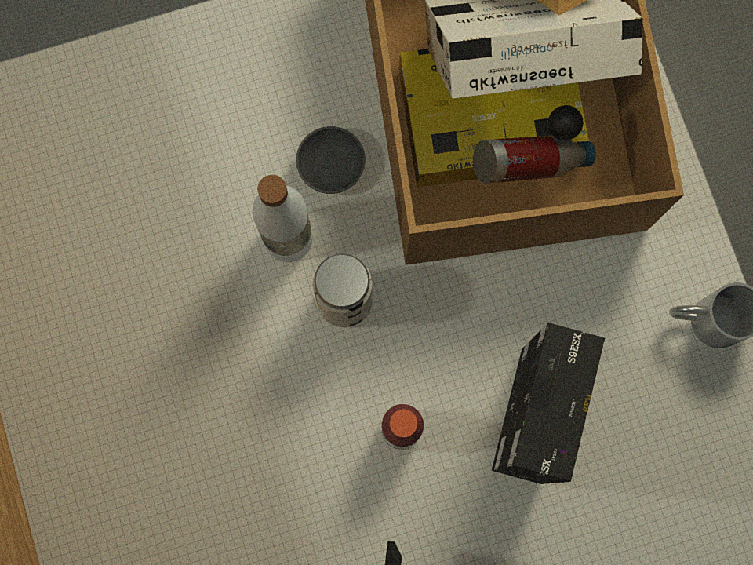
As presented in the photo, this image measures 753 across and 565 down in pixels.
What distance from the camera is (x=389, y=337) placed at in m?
1.386

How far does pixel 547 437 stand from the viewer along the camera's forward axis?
1154mm

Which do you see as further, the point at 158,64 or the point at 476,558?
the point at 158,64

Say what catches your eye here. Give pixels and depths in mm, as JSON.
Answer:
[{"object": "jar", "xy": [343, 290], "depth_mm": 1258}, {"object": "mug", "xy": [725, 315], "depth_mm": 1388}]

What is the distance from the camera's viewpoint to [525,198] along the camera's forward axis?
1415mm

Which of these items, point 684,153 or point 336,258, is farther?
point 684,153

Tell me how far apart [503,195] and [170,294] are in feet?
1.394

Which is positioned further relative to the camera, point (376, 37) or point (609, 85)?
point (609, 85)

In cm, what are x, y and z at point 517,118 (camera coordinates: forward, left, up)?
(137.0, -16.8, 19.6)

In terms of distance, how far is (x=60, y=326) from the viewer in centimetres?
138.7

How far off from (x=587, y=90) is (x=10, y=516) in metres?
0.853

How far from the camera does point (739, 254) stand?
224.3 cm

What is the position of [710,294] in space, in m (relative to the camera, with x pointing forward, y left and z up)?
(1.348, -0.391, -0.014)

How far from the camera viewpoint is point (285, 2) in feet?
4.805

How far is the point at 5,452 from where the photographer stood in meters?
1.341

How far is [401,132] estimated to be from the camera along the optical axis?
1.430 metres

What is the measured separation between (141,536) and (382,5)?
0.715 meters

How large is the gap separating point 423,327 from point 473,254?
10.8 cm
